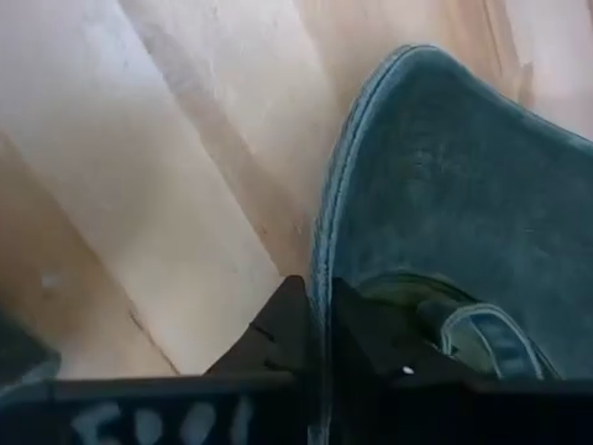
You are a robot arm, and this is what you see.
Give the range difference of the hat at pixel (502, 235) relative to the surface at (173, 176).
roughly 49 millimeters

The surface at (332, 20) is how far from the camera?
roughly 127 millimeters

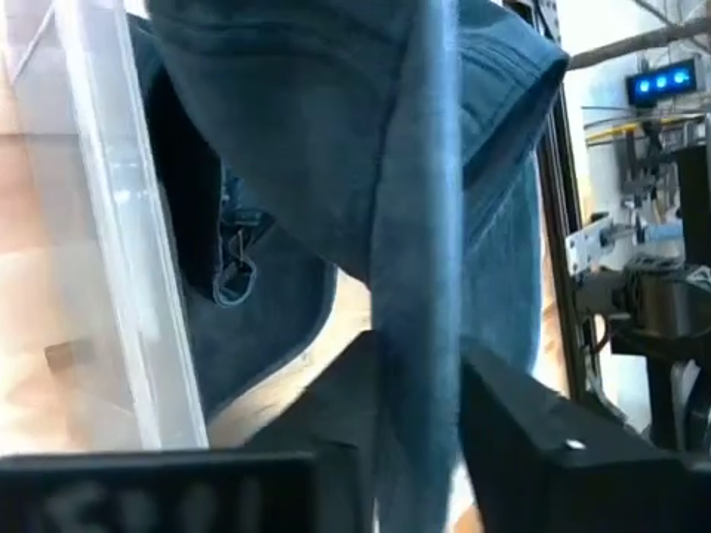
Give the range difference of the surface at (674, 351) relative to the blue fabric at pixel (418, 222).
roughly 747 millimeters

The surface at (446, 113) is how far from the camera?
roughly 90 millimeters

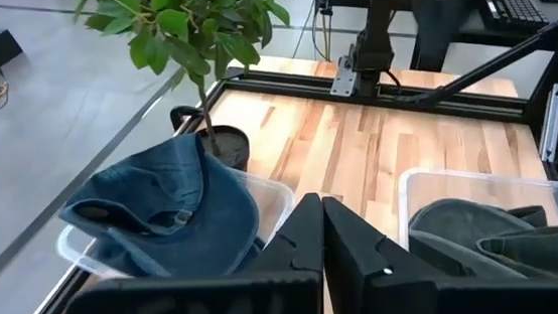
Give the range difference of the surface at (52, 51) relative to the surface at (35, 234).
roughly 1357 millimeters

The plant at pixel (180, 19) is how far from the camera?
roughly 320 millimeters

